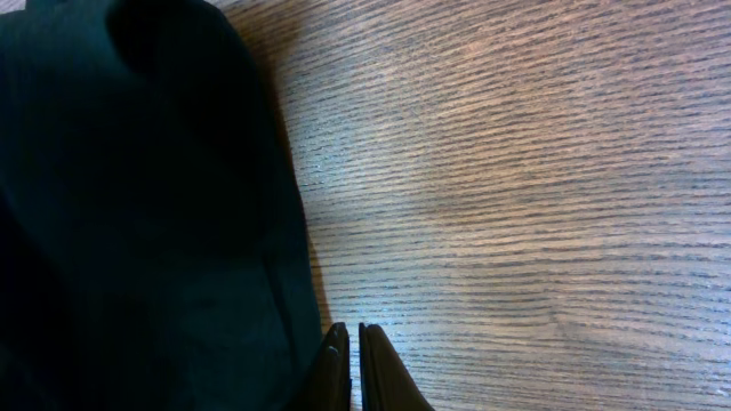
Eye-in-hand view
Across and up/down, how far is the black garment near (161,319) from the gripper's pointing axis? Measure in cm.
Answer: 9.2 to the left / 4.7 down
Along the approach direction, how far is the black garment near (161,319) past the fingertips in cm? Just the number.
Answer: 6.0
